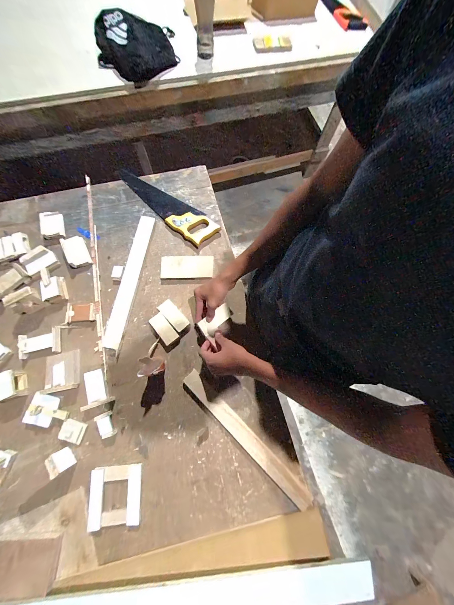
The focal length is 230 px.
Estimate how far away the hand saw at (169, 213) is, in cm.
71.8
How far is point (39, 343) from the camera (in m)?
0.581
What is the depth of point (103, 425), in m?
0.539
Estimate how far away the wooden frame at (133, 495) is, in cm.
51.2
